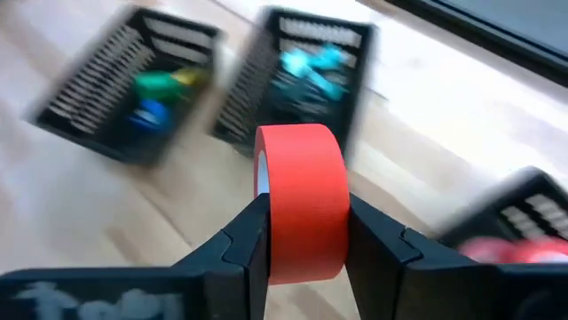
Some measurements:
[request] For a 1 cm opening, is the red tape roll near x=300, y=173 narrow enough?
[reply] No
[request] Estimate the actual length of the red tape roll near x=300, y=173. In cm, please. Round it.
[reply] 5 cm
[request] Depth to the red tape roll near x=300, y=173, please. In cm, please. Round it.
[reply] 9 cm
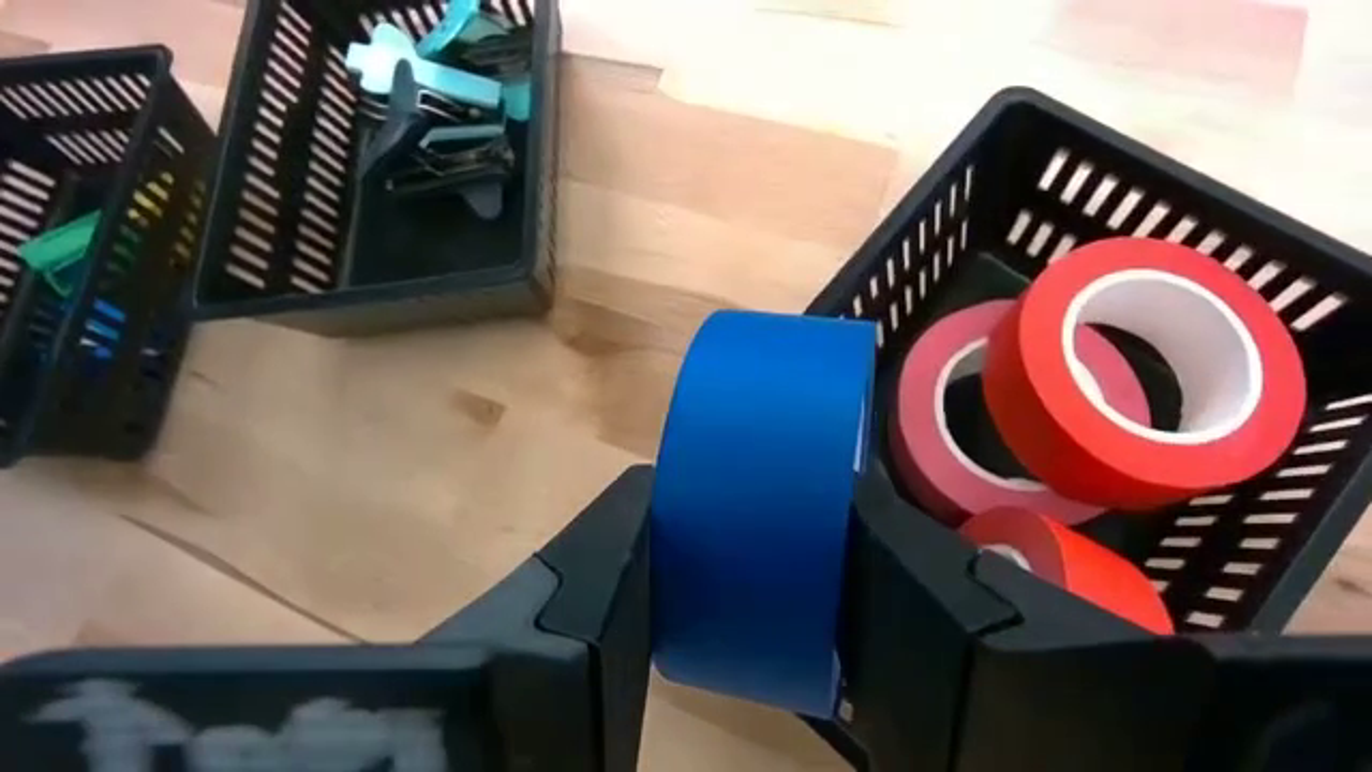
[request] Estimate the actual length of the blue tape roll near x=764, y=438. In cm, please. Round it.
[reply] 5 cm
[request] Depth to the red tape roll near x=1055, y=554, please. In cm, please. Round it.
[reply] 15 cm
